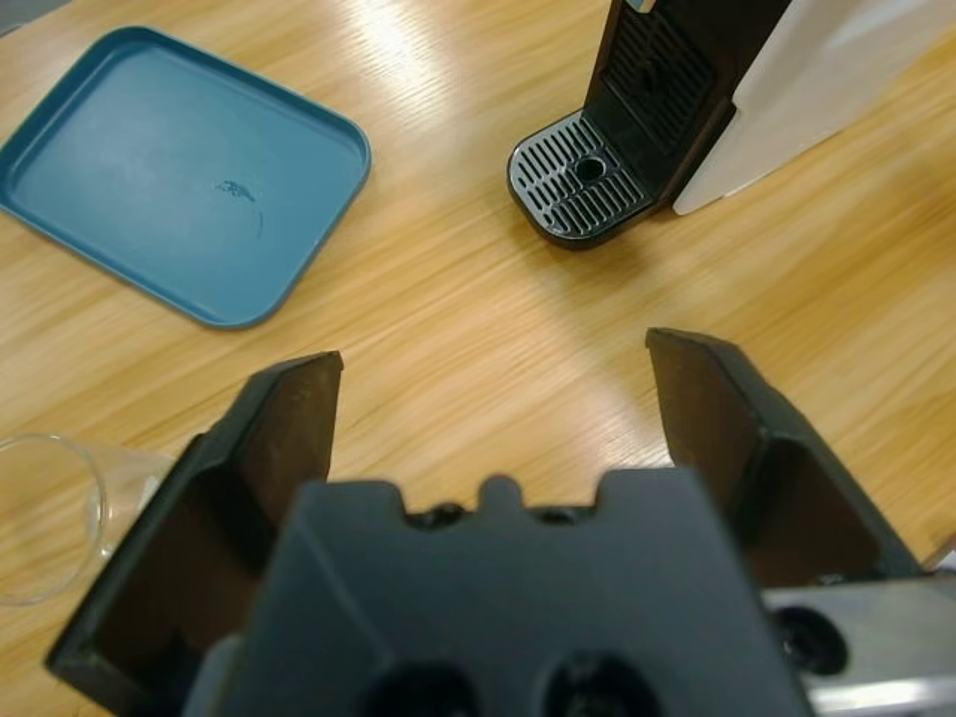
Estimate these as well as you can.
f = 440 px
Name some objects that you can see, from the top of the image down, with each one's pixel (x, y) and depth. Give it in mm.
1. black coffee machine: [666, 73], 226 mm
2. blue tray: [208, 185], 304 mm
3. clear glass cup: [66, 505], 261 mm

